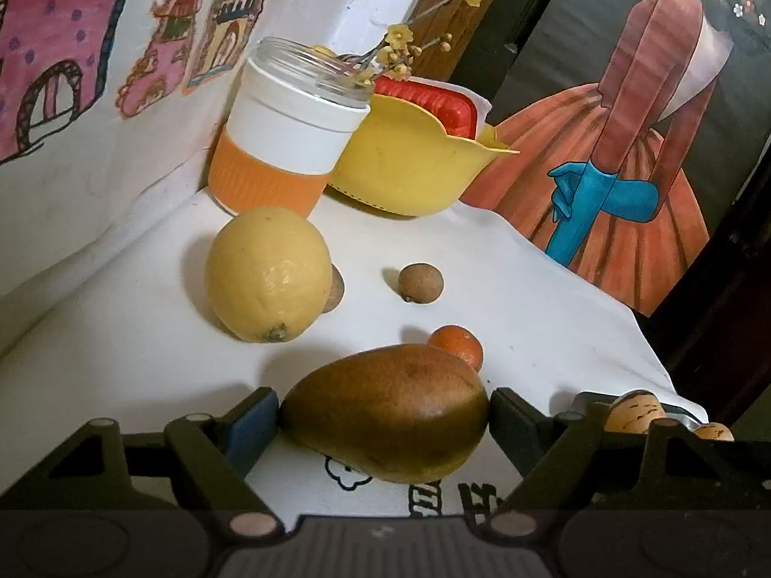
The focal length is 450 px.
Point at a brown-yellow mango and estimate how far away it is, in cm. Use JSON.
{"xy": [401, 415], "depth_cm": 13.3}
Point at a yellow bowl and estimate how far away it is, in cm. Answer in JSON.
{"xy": [401, 164], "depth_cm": 32.8}
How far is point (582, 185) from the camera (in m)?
0.76
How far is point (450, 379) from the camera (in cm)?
14.2
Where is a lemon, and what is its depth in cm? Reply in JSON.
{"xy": [267, 263], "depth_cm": 16.7}
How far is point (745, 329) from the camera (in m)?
0.74
